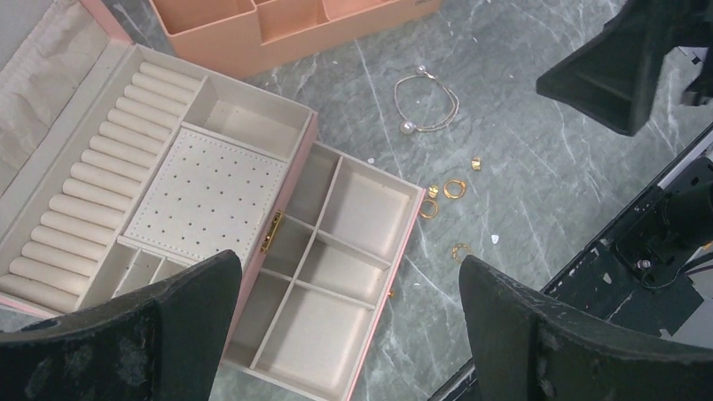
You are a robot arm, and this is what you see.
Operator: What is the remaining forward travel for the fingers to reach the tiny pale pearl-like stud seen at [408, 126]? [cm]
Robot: 26.7 cm.
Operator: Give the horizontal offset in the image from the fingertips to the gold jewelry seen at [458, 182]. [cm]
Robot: Probably 10.8 cm to the right.
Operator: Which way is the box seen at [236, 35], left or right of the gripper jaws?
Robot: Left, no doubt.
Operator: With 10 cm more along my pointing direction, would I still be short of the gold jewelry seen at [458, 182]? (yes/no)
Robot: Yes
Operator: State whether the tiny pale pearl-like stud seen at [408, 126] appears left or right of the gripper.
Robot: Hmm, right.
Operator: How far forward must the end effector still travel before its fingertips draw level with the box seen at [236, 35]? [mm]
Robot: Looks like 285 mm.
